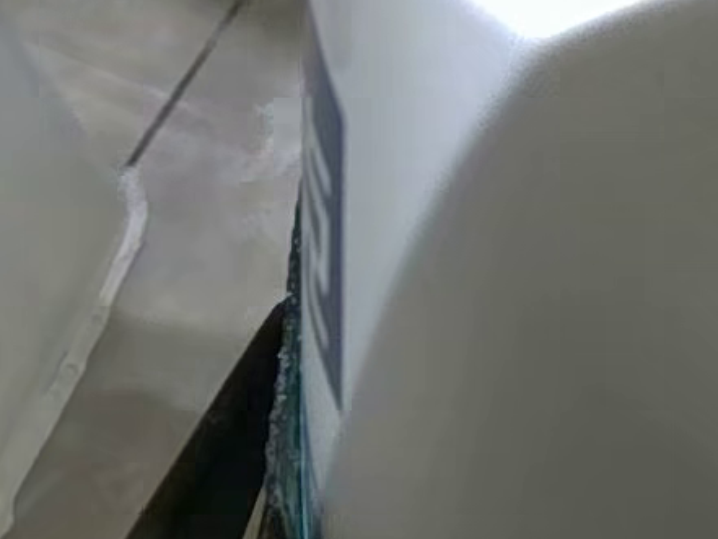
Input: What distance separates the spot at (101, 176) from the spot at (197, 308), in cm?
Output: Approx. 5.4 cm
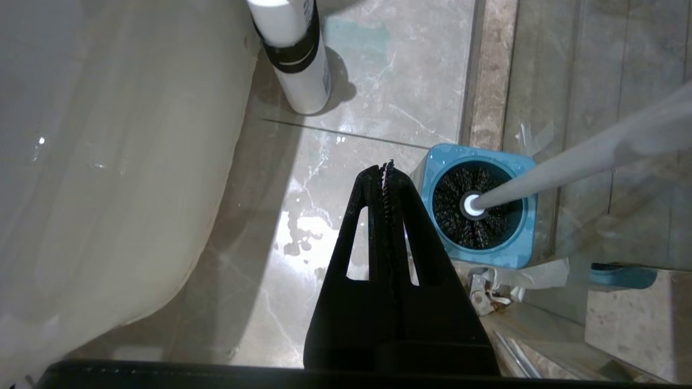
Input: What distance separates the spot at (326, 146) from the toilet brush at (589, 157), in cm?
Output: Approx. 38.1 cm
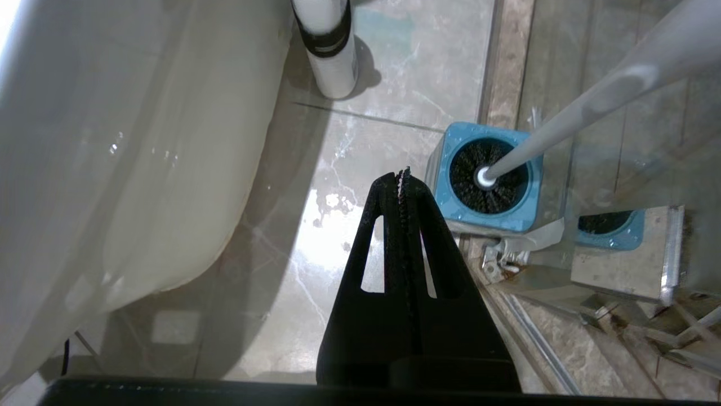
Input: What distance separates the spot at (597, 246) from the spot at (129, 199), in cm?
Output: Approx. 37.2 cm
